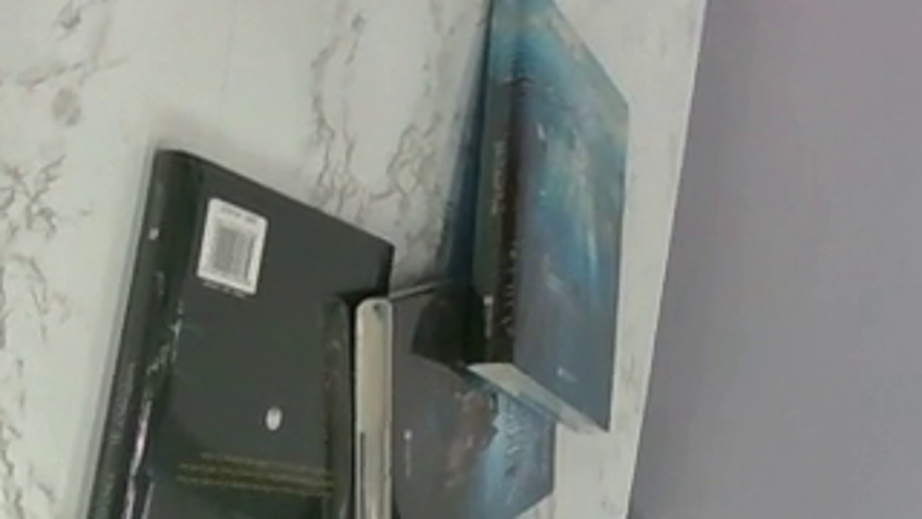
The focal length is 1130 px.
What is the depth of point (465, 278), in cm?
62.7
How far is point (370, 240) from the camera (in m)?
0.533
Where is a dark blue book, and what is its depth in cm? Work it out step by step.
Pixel: (551, 134)
Endpoints: (538, 405), (561, 14)
Size in pixels = √((561 - 538)² + (405 - 14)²) = 392 px
True size ≈ 21.9 cm
Depth = focal length × true size / size in pixels = 1130 × 21.9 / 392 = 63.1 cm
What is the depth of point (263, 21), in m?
0.477
